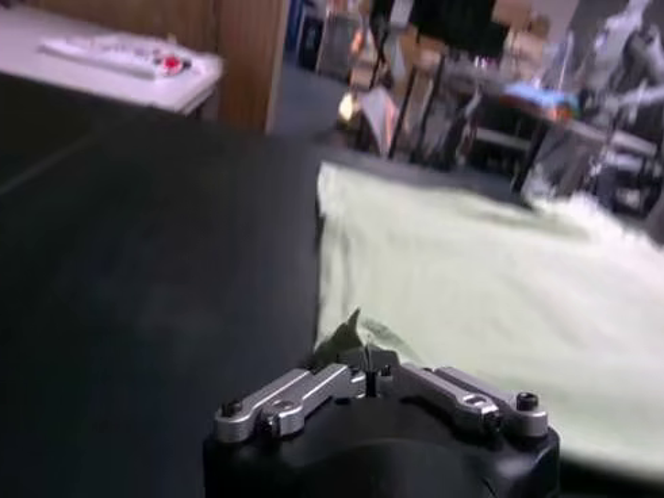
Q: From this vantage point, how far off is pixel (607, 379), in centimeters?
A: Approx. 32.7 centimeters
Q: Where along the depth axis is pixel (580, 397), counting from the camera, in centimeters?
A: Approx. 30.0 centimeters
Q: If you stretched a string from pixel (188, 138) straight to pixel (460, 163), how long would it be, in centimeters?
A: Approx. 355.4 centimeters
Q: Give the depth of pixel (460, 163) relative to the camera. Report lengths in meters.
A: Approx. 3.819 meters
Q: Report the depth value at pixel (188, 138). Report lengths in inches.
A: Approx. 22.3 inches
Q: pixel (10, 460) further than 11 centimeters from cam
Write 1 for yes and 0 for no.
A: 1
